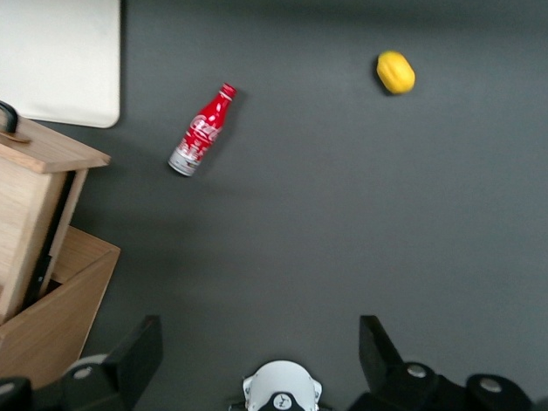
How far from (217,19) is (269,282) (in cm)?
54.5

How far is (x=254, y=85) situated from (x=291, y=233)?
0.31 meters

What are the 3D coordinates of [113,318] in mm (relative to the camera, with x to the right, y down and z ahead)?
(-378, 266, 787)

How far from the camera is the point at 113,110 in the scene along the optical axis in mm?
670

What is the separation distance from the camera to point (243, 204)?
2.340 ft

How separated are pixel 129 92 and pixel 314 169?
39.8 centimetres

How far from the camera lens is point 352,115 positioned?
664 millimetres

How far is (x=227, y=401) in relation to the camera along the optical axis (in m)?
0.84

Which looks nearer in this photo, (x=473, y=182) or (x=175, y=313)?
(x=473, y=182)

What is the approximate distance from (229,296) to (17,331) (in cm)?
39.5

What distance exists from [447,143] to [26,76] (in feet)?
2.77

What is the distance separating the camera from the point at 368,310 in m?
0.77

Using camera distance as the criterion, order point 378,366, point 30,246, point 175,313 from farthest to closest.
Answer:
point 175,313, point 30,246, point 378,366

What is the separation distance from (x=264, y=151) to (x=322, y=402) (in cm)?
64.1

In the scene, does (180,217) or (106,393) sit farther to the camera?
(180,217)

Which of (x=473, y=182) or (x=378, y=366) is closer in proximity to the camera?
(x=378, y=366)

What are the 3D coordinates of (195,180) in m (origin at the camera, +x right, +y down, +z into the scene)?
(-0.162, -0.053, 0.702)

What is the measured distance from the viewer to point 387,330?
0.78 metres

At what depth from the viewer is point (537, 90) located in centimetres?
64.7

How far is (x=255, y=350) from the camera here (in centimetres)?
80.1

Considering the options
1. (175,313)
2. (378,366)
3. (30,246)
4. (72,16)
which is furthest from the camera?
(175,313)

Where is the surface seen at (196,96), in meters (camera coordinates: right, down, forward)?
(-0.152, -0.214, 0.661)

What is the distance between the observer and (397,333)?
0.79m
